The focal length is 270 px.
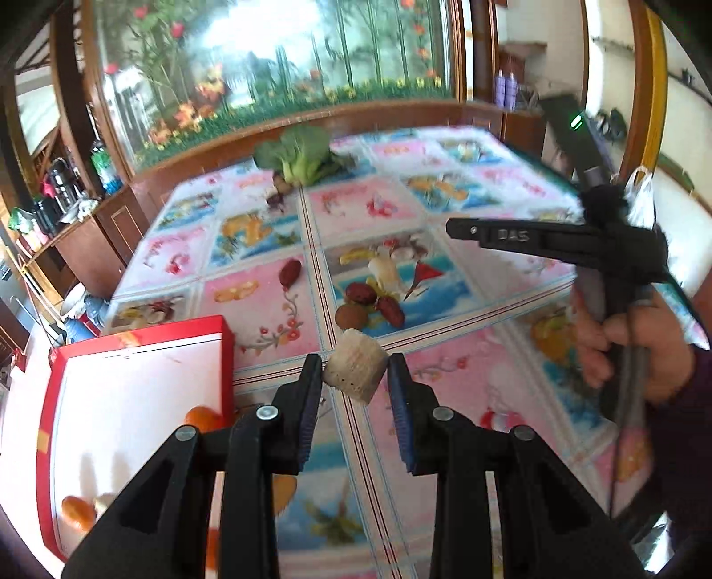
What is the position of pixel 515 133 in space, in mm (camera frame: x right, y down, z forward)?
(906, -891, 1135)

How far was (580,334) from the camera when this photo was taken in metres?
0.13

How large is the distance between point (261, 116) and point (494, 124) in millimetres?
1195

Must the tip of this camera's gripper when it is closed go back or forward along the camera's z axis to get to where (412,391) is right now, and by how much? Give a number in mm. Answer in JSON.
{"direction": "back", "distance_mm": 41}

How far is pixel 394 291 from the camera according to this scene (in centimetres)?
24.8

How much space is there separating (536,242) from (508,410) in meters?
0.12

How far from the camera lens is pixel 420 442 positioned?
69 millimetres

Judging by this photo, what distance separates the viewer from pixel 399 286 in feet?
0.83

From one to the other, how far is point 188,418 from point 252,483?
0.14m

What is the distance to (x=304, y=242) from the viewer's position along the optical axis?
31.3 cm

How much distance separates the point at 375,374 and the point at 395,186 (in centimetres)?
34.0

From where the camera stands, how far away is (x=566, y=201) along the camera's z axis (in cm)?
34.4

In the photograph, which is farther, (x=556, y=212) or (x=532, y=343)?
(x=556, y=212)

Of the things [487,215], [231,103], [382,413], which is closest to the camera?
[382,413]

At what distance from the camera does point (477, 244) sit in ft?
0.92

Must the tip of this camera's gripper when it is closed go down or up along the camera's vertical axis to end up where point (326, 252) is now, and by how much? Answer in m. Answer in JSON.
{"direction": "up", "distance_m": 0.079}

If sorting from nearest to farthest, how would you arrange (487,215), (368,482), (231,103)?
(368,482), (487,215), (231,103)

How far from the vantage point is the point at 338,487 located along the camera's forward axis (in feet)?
0.46

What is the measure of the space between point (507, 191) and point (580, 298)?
305 millimetres

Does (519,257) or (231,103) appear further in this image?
(231,103)

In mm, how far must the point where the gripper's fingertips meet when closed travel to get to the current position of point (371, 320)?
101

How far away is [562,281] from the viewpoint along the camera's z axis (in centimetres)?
23.2

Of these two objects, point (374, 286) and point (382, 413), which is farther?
point (374, 286)

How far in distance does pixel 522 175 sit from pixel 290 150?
418 mm

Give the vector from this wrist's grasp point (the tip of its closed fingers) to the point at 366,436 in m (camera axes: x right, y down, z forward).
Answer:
(0.009, 0.060, 0.033)

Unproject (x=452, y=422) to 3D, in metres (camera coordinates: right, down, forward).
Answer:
(0.030, 0.039, 0.073)

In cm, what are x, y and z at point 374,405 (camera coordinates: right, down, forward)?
(1.5, 7.7, 17.8)
